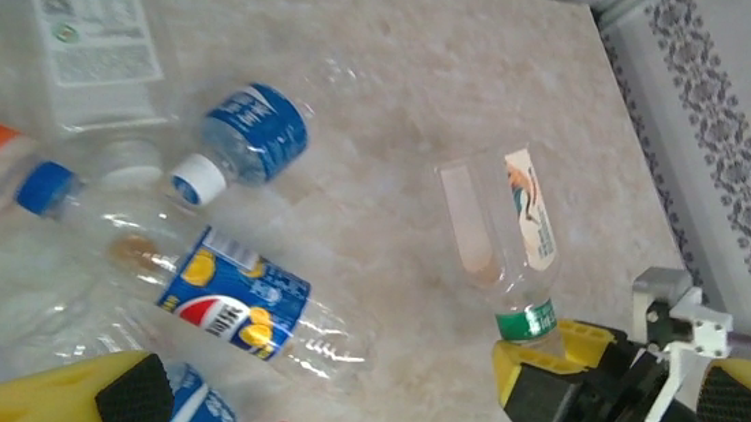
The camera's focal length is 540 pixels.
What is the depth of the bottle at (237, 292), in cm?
31.9
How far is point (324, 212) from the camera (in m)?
0.44
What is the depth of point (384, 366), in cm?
41.8
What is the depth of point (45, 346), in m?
0.31
